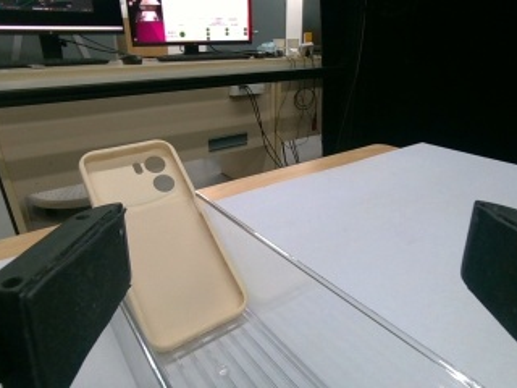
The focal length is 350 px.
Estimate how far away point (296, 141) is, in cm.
192.1
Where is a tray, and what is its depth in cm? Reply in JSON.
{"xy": [302, 322], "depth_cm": 26.8}
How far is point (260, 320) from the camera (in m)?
0.269
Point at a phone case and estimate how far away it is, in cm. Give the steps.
Location: (160, 243)
Edges: (112, 147), (203, 331)
Apparent span = √((203 - 112)² + (331 - 147)²) = 205 px
Actual span ≈ 16.8 cm
Distance from the camera = focal length × actual span / apparent span = 350 × 16.8 / 205 = 28.7 cm
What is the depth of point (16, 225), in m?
1.272
